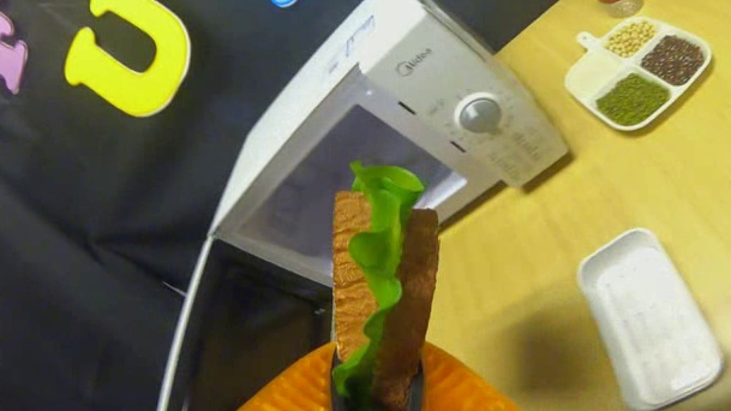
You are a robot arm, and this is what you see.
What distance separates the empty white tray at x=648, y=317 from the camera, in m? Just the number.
0.226
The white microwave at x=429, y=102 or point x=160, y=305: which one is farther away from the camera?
point x=160, y=305
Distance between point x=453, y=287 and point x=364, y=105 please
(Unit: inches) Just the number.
10.0
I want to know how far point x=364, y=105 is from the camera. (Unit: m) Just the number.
0.351
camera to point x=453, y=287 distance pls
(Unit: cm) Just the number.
43.0
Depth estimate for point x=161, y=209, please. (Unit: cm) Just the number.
82.0
